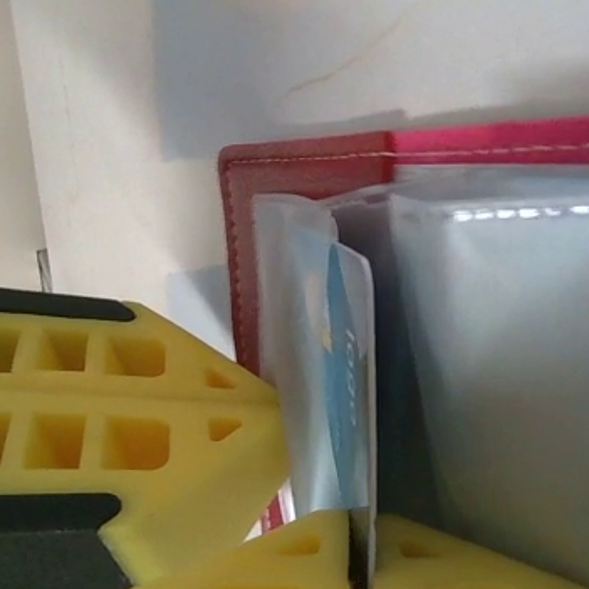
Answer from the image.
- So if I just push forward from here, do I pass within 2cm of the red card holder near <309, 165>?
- no
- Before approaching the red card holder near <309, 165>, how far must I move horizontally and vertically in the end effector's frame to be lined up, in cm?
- left by 0.9cm, up by 4.4cm
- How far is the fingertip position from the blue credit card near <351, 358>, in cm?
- 2.9cm
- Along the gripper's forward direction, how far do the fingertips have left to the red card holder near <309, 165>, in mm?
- 38mm
